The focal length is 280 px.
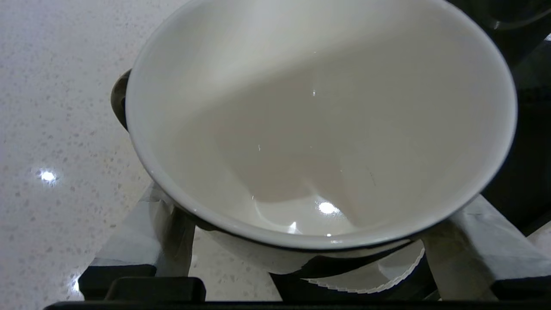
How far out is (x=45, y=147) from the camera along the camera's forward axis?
224 millimetres

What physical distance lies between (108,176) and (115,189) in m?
0.013

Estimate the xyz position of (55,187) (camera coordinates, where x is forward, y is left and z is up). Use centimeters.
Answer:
(20.9, 16.5, -2.1)

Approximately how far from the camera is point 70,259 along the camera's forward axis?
0.186 metres

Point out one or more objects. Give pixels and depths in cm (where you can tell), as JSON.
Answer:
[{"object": "counter", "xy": [56, 107], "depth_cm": 24.1}, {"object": "cup", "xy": [319, 121]}]

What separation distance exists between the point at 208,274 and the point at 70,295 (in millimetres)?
89

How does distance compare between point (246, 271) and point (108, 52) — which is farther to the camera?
point (108, 52)

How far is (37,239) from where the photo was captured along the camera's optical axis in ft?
0.634

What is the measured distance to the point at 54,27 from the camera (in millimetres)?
282

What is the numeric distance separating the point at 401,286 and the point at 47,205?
0.248 m

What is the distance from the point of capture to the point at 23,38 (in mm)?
276

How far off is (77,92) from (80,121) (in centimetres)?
3.2

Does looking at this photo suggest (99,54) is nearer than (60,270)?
No

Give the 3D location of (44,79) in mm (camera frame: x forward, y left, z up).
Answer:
(254, 211, 73)

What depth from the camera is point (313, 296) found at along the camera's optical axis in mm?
161

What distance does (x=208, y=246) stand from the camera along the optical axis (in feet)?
0.607

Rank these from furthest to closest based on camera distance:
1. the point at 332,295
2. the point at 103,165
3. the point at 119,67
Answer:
1. the point at 119,67
2. the point at 103,165
3. the point at 332,295

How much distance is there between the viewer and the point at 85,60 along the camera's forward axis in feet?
0.859
